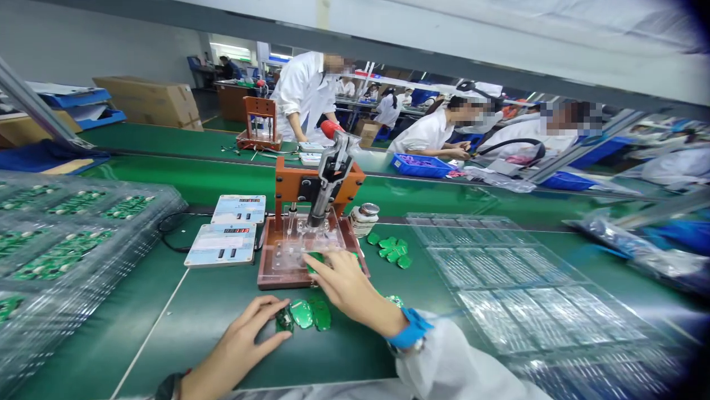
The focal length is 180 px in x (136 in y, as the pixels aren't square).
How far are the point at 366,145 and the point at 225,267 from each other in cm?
364.4

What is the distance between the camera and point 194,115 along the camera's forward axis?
1619mm

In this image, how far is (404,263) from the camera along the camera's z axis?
0.451 meters

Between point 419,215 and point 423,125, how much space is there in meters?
0.894

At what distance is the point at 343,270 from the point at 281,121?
1254 mm

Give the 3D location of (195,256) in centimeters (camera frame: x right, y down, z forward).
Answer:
(-30.2, 14.5, 27.9)

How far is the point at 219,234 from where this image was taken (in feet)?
1.077

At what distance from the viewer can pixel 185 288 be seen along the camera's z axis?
0.255 metres

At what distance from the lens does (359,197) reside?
1.821 m

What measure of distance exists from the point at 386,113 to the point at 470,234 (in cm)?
368.0

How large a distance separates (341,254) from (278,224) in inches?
5.03

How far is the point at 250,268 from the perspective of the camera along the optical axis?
322 mm

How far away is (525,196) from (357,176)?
1.303 metres

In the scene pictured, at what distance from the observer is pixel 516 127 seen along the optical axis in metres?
1.526

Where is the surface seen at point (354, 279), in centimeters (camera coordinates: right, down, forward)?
(-0.3, 14.4, 25.0)

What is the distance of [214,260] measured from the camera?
286 mm

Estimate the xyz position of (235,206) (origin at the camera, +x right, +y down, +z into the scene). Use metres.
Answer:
(-0.308, 0.022, 0.398)

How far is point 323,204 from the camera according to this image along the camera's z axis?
22.4 centimetres
